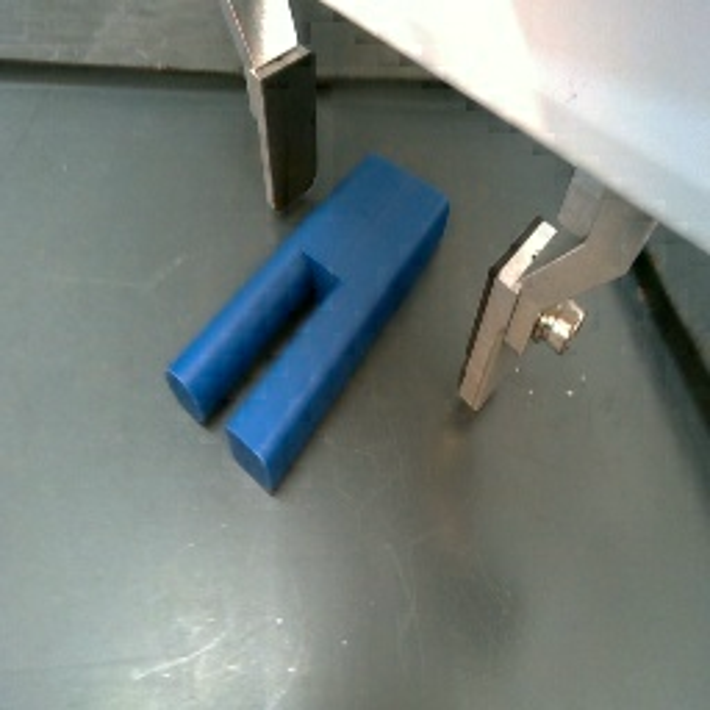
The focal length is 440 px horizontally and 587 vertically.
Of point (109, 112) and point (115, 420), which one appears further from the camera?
point (109, 112)

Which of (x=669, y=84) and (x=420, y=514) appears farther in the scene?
(x=420, y=514)

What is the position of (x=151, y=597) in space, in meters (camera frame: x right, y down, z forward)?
(-0.048, 0.044, 0.105)

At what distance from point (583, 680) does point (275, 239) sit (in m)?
0.138

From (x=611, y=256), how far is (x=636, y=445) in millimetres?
64

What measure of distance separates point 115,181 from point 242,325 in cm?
9.2

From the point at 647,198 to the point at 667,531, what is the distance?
0.301 feet

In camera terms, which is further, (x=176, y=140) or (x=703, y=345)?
(x=176, y=140)

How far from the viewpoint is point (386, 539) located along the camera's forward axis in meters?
0.115

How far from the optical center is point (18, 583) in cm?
10.4

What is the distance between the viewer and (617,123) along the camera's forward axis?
0.061 m

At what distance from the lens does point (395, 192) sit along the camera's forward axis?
0.157 m

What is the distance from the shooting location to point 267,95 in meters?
0.146

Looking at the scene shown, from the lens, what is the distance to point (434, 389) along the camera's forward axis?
13.7 cm

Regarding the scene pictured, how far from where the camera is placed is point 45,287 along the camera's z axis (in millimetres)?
148

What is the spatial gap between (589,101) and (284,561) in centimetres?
9.7

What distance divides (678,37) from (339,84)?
0.180m

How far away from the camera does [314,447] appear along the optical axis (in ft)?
0.413

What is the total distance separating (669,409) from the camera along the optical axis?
13.9 cm

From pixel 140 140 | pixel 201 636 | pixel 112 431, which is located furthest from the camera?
pixel 140 140

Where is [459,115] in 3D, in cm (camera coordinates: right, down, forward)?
(5.5, -8.9, 21.2)

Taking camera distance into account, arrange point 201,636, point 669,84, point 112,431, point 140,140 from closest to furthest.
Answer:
point 669,84 < point 201,636 < point 112,431 < point 140,140

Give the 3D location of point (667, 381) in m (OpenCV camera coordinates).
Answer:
(0.107, 0.006, 0.144)
